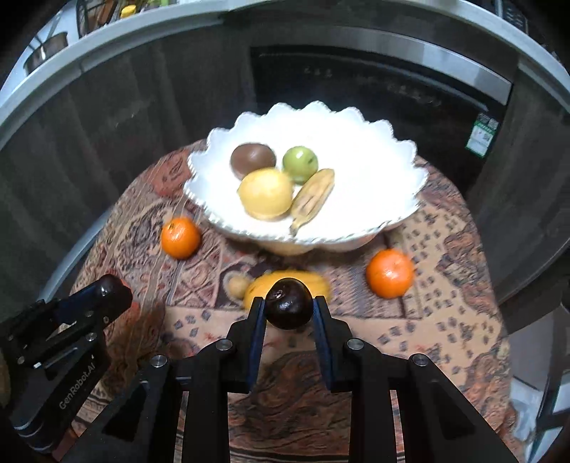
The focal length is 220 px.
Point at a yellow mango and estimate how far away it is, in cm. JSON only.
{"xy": [260, 289], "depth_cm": 17.8}
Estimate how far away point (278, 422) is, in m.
0.136
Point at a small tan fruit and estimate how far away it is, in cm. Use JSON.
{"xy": [238, 285], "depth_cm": 19.7}
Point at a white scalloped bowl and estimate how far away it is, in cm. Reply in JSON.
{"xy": [374, 157], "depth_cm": 28.1}
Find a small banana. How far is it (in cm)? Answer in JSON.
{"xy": [314, 198], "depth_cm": 23.7}
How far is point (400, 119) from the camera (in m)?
0.350
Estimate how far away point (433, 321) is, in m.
0.174
